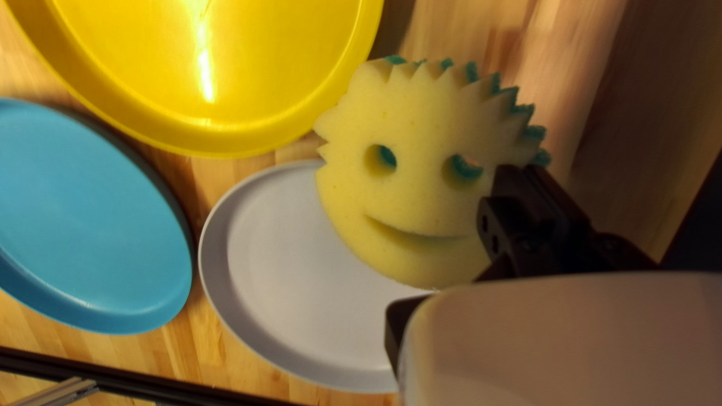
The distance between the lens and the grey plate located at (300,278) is 36.0 centimetres.
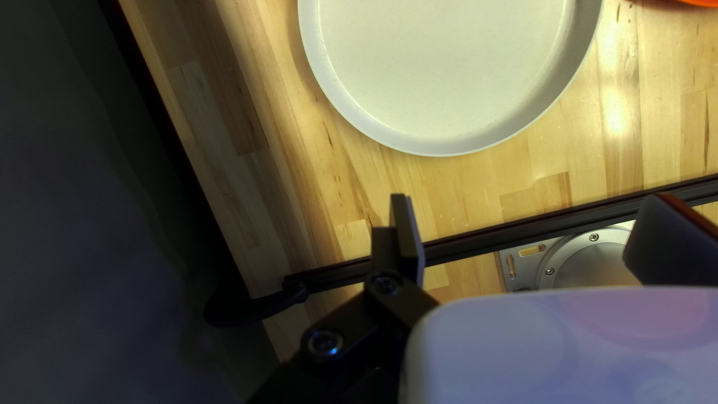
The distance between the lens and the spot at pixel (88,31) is 43.0 centimetres.
